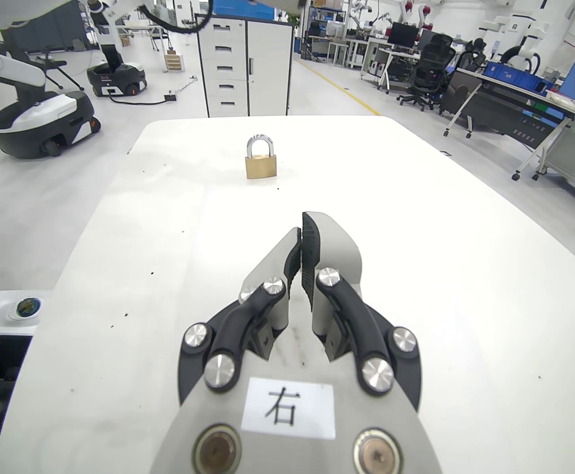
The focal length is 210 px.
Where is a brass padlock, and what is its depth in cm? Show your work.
Location: (258, 165)
Edge pixels: (245, 157), (274, 155)
Apparent size = √((274 − 245)² + (157 − 155)²) = 29 px
True size ≈ 4.2 cm
Distance = focal length × true size ÷ apparent size = 210 × 4.2 ÷ 29 = 30.4 cm
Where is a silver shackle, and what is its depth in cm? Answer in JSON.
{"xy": [266, 138], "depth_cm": 29.5}
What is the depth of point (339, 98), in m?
3.404
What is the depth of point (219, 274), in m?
0.201
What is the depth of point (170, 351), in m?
0.150
